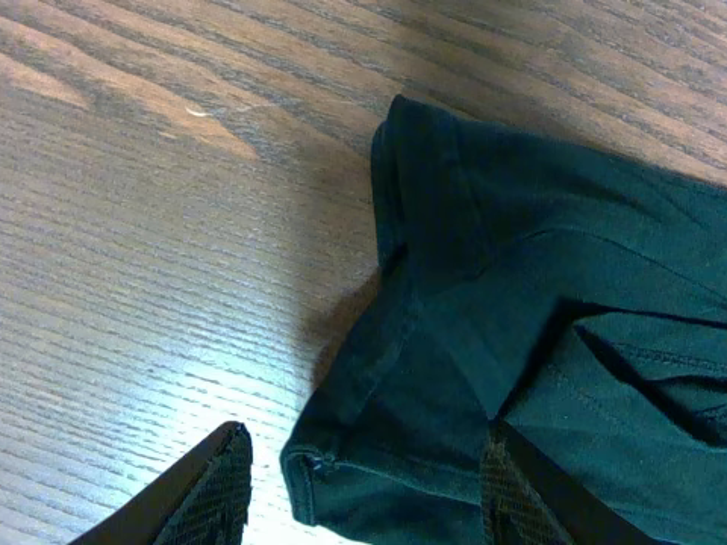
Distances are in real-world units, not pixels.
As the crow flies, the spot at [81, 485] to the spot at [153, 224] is 9.5 centimeters.
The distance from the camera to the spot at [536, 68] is 17.7 centimeters.
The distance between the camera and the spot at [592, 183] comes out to 17.3 centimeters.
